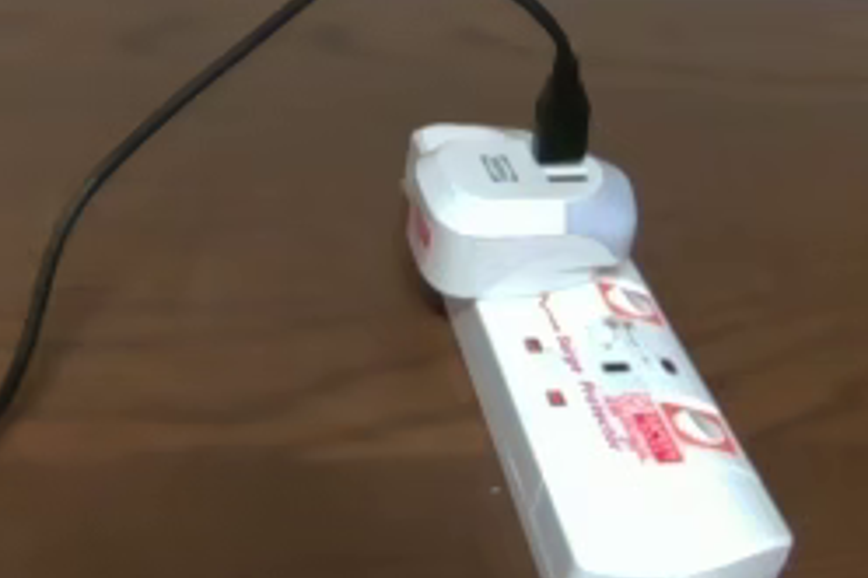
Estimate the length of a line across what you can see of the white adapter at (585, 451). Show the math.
Physical size ≈ 6.2 cm
Opposite edges: (510, 481), (712, 402)
Apparent size = sqrt((712 - 510)^2 + (481 - 402)^2) = 217 px
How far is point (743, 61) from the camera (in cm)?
58.9
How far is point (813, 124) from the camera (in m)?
0.53
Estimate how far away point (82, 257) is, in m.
0.39
